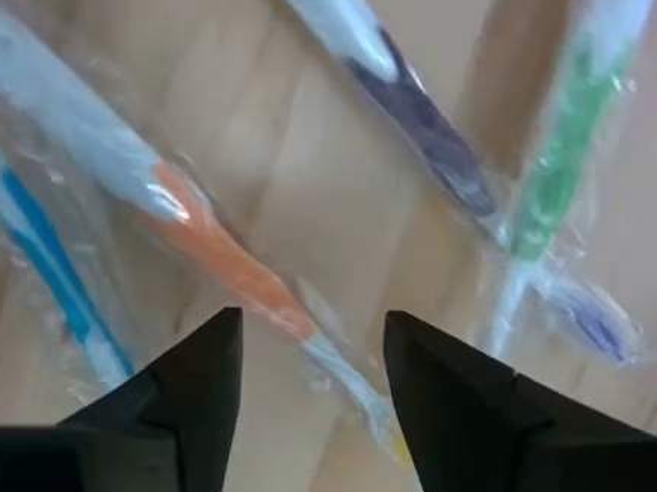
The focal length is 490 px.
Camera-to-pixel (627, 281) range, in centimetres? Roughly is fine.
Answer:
17
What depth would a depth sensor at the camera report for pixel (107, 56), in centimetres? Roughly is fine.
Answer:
10
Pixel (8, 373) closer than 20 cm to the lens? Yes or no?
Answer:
Yes
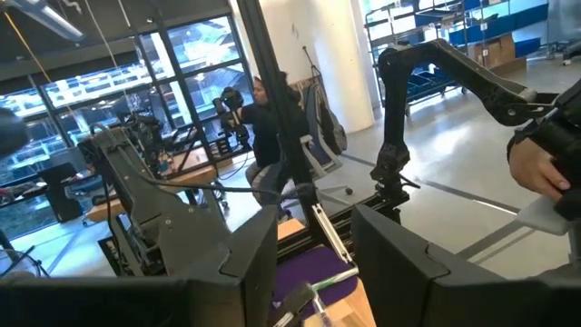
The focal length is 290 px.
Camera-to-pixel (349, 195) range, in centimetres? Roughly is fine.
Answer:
281
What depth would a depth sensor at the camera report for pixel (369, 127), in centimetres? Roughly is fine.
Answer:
481
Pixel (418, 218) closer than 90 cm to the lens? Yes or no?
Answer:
No
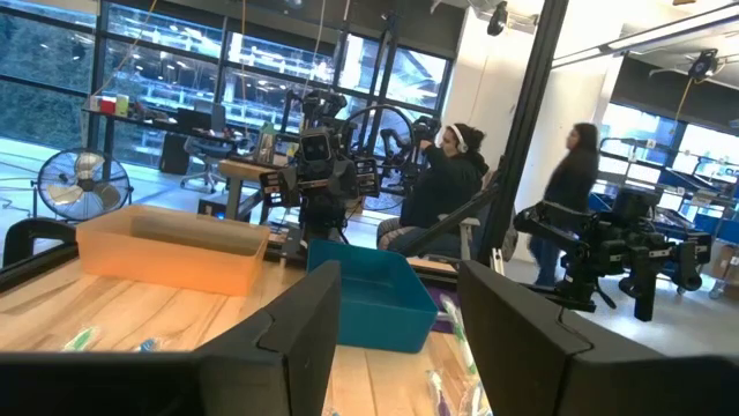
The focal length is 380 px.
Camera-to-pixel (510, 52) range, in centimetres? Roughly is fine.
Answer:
463
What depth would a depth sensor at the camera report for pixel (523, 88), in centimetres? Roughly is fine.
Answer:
75
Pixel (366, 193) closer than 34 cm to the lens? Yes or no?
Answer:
No
